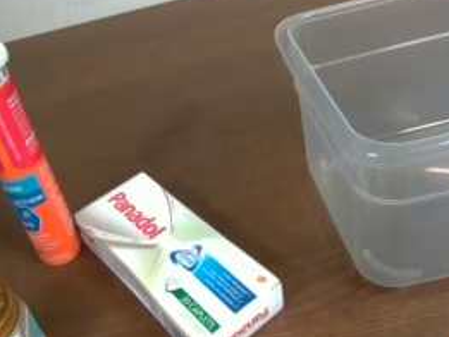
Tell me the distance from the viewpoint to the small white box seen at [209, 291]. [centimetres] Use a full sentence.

From the viewpoint of this photo, the small white box seen at [209, 291] is 26.7 cm away.

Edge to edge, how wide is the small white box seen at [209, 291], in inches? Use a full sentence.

The small white box seen at [209, 291] is approximately 2.0 in in width.

